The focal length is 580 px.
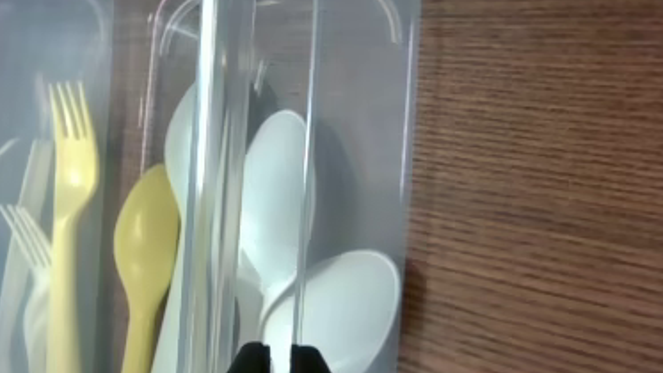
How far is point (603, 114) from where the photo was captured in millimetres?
149

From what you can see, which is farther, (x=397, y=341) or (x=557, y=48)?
(x=397, y=341)

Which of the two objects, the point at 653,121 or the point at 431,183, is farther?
the point at 431,183

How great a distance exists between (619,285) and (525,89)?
0.177 ft

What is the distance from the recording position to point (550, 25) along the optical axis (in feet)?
0.506

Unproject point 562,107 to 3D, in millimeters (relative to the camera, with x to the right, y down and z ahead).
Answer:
(59, -21, 153)

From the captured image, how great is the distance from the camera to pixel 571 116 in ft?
0.499

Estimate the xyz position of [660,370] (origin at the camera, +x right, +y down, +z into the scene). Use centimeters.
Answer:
(7.7, 4.3, 14.4)

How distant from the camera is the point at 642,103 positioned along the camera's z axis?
0.475 feet

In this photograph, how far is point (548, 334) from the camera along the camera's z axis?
0.155 metres

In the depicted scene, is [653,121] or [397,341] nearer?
[653,121]

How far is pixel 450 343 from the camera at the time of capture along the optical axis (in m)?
0.167

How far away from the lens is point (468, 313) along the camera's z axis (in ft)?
0.542

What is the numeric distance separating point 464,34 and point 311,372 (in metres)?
0.115

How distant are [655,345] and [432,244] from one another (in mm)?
58

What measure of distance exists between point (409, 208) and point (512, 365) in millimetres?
50

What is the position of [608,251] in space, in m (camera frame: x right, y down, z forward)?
(0.068, 0.016, 0.149)

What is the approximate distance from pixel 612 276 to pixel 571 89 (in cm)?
4.7

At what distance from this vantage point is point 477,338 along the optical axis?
0.164 m

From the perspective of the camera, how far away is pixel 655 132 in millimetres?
144

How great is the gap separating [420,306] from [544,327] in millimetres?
33
